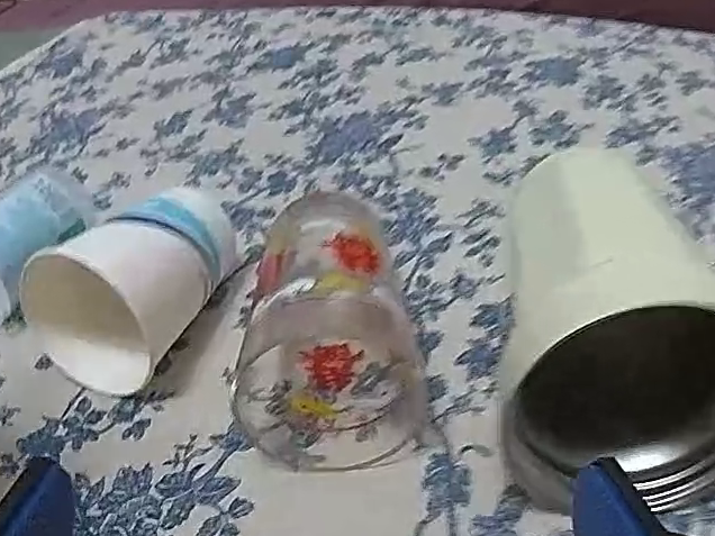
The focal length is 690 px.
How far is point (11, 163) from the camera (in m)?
0.482
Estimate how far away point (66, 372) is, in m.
0.289
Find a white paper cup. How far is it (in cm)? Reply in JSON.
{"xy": [117, 293], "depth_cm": 25.0}
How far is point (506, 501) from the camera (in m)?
0.224
